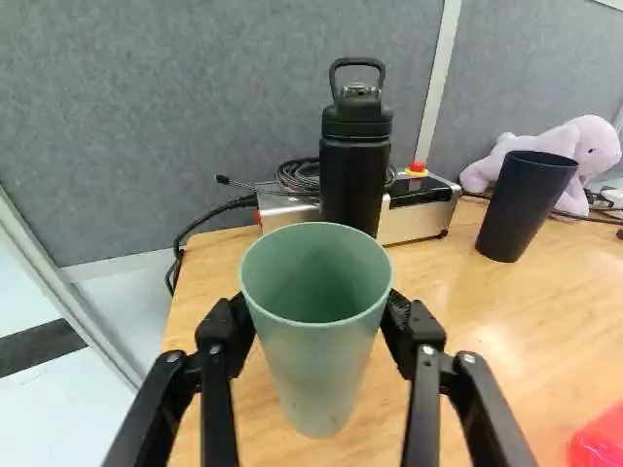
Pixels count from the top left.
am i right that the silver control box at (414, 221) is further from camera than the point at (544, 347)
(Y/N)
Y
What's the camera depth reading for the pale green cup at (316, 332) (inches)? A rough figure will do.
4
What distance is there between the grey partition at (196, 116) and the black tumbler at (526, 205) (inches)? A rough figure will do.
22
